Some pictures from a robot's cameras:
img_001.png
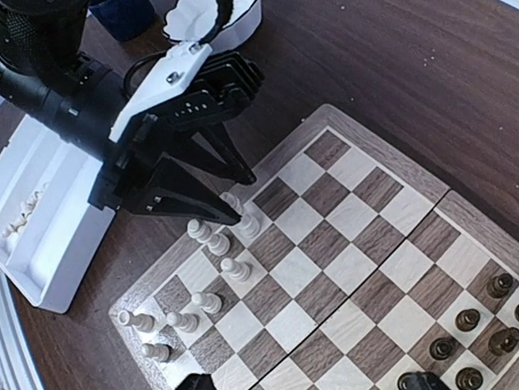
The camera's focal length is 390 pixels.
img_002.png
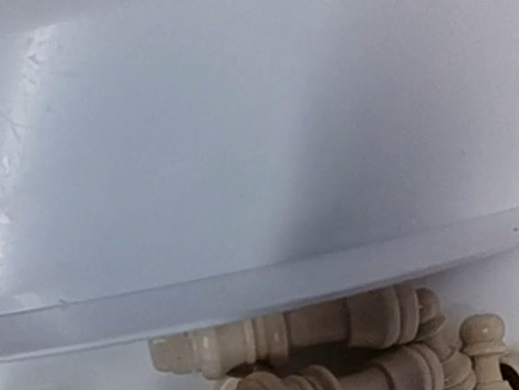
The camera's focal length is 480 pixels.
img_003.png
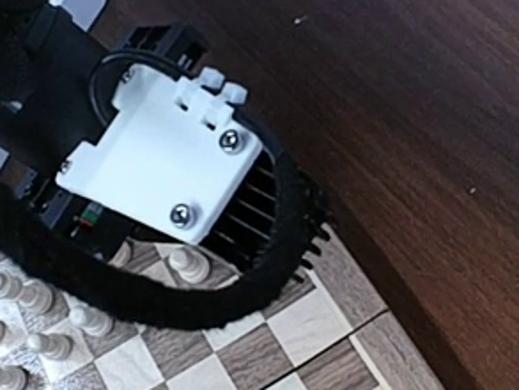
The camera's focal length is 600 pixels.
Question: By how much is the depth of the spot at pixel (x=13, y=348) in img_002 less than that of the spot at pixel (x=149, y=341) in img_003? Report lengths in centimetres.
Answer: 22.8

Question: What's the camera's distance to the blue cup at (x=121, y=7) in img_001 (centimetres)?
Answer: 52.1

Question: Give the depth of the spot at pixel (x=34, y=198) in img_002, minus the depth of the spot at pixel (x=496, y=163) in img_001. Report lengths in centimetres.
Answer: -19.7

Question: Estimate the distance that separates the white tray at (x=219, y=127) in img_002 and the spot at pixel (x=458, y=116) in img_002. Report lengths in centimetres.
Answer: 6.0

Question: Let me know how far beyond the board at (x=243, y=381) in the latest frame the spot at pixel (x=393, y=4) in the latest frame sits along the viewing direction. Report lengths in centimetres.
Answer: 8.2

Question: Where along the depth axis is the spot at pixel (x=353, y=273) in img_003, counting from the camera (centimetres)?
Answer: 30.1

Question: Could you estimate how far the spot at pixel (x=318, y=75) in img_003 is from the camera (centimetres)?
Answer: 37.0

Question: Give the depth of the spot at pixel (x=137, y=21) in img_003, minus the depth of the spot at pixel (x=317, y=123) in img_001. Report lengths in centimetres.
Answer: 6.9

